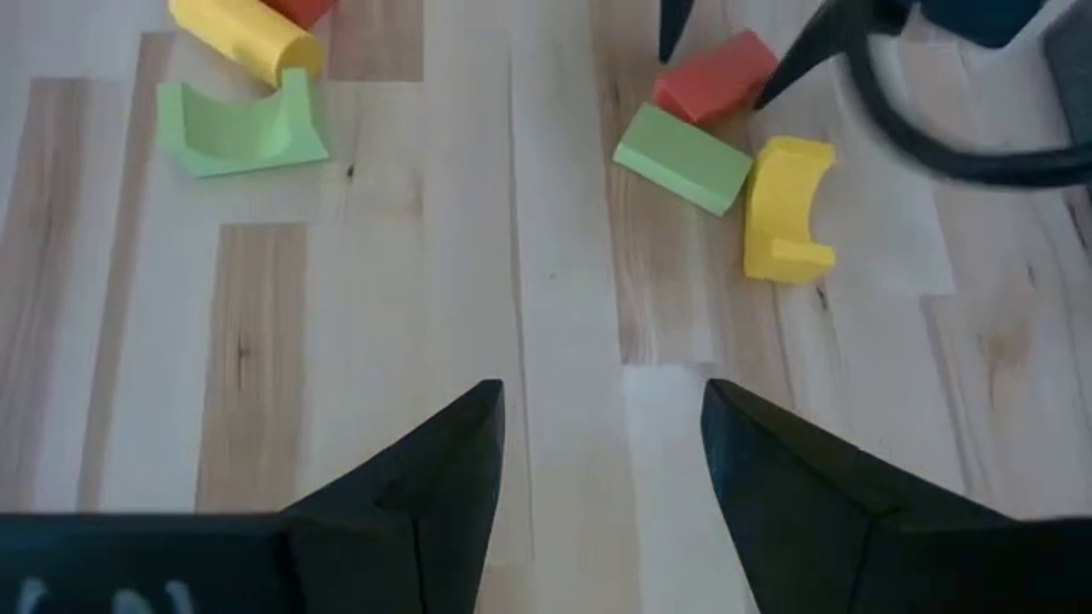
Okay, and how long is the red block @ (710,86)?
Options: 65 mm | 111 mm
65 mm
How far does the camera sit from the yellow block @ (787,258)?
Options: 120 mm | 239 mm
239 mm
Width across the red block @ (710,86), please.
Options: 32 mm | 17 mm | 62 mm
32 mm
